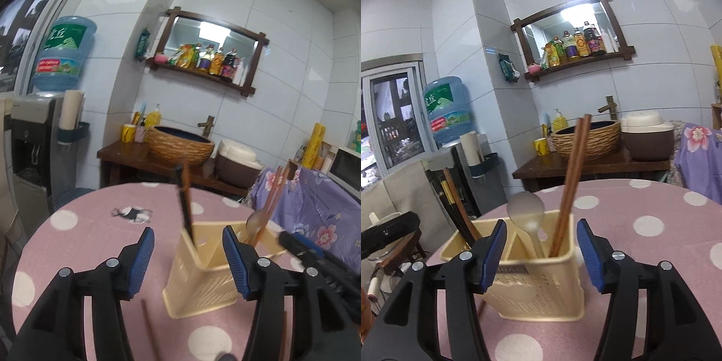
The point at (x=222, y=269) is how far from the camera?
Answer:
0.146 meters
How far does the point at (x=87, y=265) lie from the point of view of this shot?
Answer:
0.247 meters
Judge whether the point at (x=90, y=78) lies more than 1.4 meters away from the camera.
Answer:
No
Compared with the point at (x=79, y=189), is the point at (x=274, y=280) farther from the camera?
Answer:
No
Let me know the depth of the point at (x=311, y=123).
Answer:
1.067 meters
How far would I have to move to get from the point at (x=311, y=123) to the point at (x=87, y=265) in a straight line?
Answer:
1.639 meters
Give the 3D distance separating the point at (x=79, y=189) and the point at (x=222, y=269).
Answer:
0.962 meters
